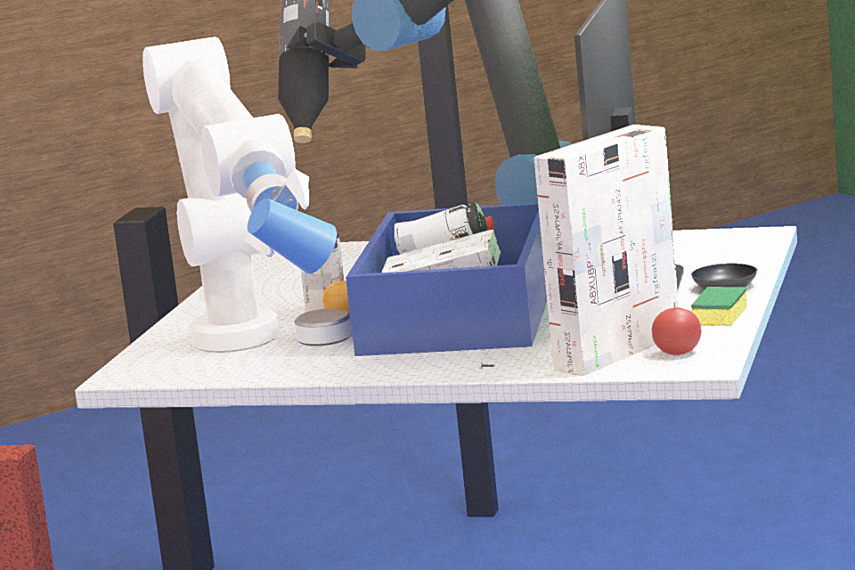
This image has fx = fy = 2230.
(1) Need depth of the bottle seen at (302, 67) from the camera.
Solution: 388 cm
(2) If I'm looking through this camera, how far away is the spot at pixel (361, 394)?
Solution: 312 cm
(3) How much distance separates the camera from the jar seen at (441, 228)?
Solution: 336 cm
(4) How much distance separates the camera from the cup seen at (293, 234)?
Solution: 291 cm
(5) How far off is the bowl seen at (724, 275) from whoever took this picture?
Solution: 342 cm
